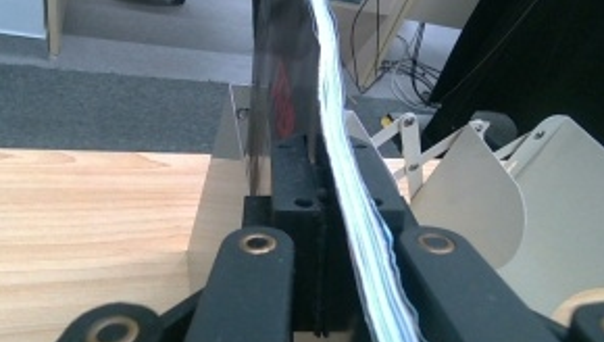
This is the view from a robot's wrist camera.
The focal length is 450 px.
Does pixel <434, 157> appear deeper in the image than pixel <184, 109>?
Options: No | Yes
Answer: No
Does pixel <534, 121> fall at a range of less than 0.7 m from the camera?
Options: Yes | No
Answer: No
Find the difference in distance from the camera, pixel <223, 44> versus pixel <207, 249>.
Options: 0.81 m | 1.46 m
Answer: 1.46 m
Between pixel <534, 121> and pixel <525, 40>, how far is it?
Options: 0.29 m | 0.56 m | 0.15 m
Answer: 0.29 m
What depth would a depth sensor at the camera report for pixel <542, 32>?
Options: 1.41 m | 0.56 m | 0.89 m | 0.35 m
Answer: 1.41 m
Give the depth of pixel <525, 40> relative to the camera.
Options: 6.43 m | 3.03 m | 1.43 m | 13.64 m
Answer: 1.43 m
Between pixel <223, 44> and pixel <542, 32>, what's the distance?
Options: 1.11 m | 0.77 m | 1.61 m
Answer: 1.11 m
